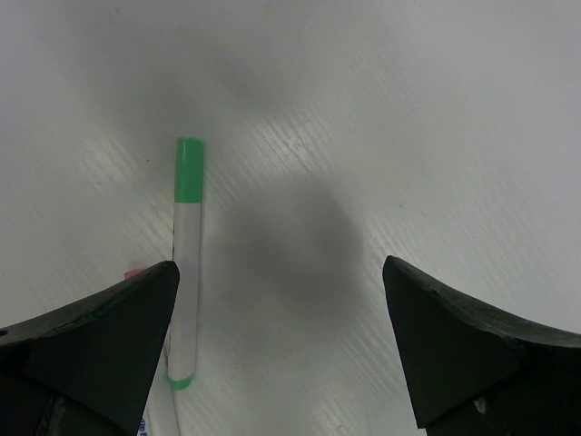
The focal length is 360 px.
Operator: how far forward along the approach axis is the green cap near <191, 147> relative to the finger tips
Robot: approx. 54 millimeters
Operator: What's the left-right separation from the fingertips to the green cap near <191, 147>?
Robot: left: 42 millimeters
